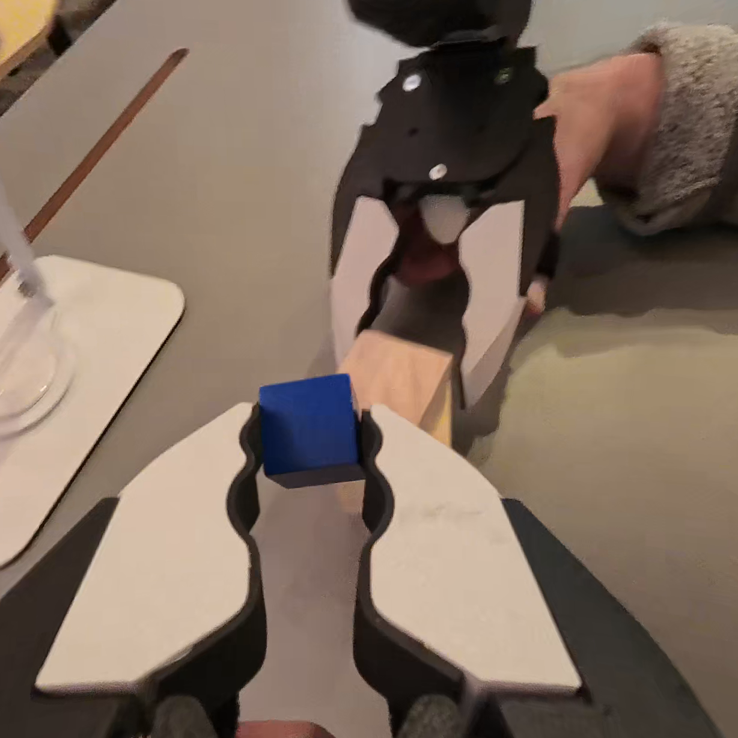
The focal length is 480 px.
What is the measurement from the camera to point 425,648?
6.2 cm

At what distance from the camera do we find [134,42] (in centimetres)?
60.2

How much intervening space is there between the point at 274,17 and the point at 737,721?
0.70 meters

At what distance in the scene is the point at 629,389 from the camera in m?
0.28

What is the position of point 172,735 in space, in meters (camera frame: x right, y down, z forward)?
(-0.023, 0.042, 0.047)

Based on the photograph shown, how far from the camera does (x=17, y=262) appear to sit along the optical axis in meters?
0.32

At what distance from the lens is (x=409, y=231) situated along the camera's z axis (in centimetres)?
29.3

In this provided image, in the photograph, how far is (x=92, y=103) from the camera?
0.53m

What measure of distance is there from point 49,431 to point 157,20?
0.56 metres

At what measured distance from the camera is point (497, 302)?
0.24 meters

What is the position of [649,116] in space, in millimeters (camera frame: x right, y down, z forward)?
(141, -123, 296)

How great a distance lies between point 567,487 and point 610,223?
0.19m

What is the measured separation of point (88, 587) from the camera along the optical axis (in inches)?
2.55

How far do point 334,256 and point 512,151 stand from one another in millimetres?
91

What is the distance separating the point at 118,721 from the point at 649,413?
11.20 inches

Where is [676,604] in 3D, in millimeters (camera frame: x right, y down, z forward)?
(134, 106, 215)

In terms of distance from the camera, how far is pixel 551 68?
471 mm
